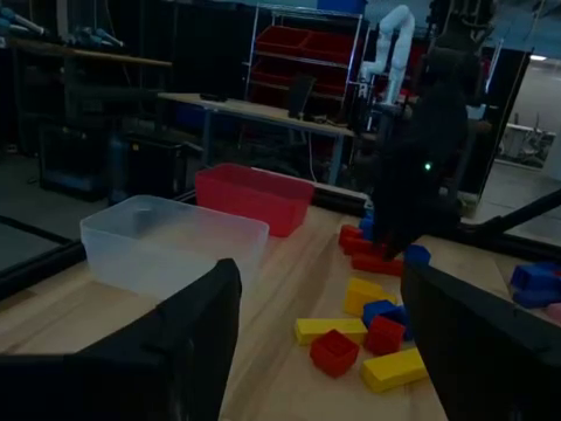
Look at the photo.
Question: At what distance from the camera does the surface at (33,212) appear?
Answer: approximately 246.3 centimetres

Question: At what distance from the camera does the surface at (212,305) appear?
Answer: approximately 7.7 centimetres

Question: At what distance from the camera does the surface at (139,247) appear?
Answer: approximately 38.7 centimetres

